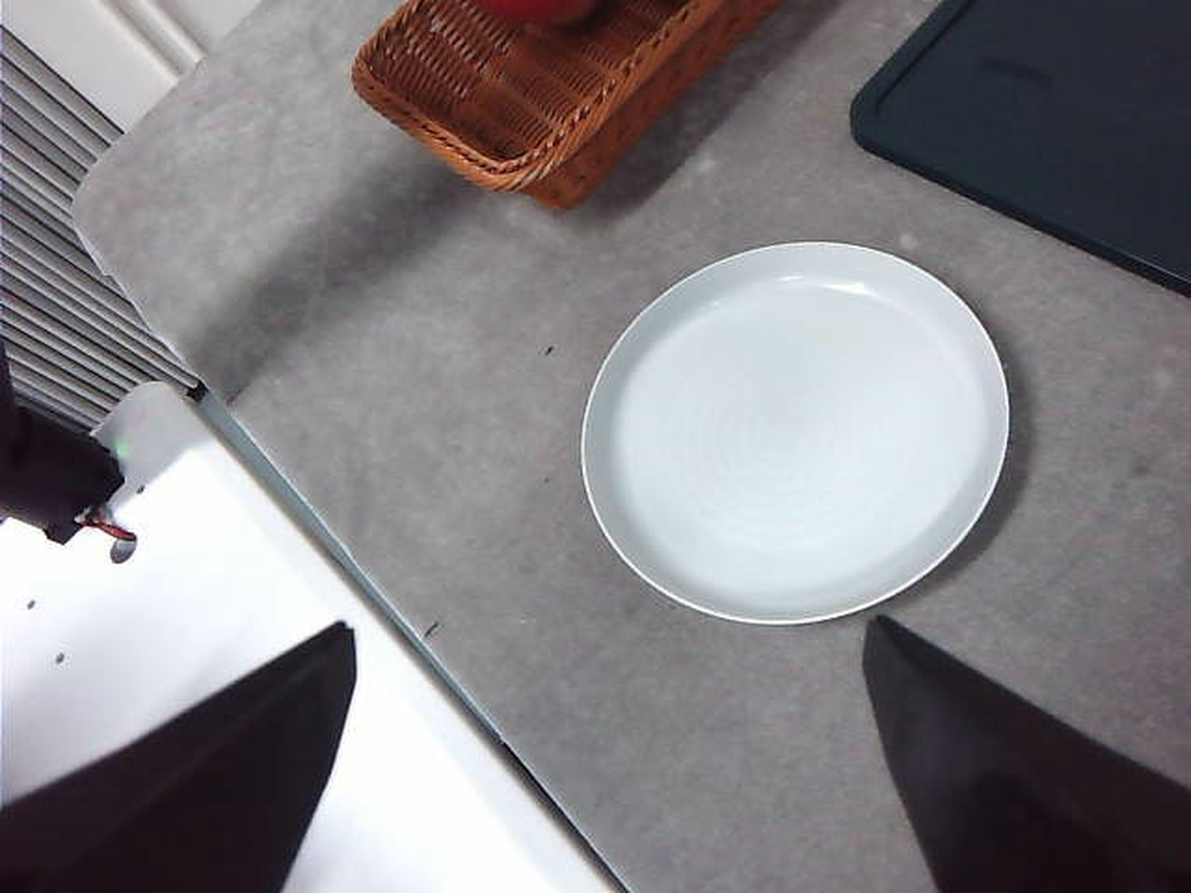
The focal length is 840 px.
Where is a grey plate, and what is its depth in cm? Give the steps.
Position in the image: (795, 426)
Opposite edges: (581, 434), (1009, 434)
Size in the image = 1009 - 581 = 428 px
Physical size ≈ 18.5 cm
Distance = focal length * physical size / size in the image = 840 * 18.5 / 428 = 36.3 cm
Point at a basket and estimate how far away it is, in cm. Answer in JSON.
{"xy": [540, 84], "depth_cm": 53.5}
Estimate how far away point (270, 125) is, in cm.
63.9
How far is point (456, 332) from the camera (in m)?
0.484
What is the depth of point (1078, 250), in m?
0.371
